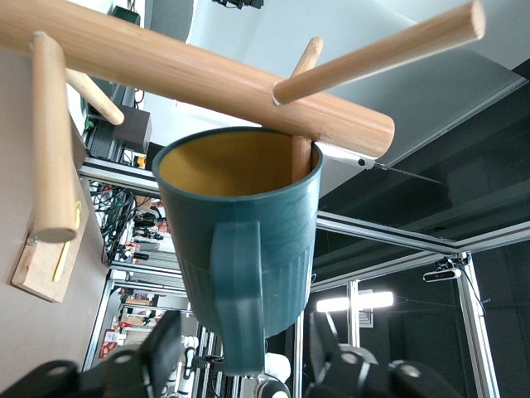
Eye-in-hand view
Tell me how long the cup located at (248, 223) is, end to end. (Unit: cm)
11.4 cm
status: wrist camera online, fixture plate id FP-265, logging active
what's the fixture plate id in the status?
the fixture plate id is FP-265.
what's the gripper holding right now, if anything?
nothing, the fingers look open
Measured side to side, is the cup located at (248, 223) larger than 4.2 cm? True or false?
True
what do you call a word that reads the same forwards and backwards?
a palindrome
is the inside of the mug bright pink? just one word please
no
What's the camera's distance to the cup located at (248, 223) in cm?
12.8 cm
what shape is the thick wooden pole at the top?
a long cylinder
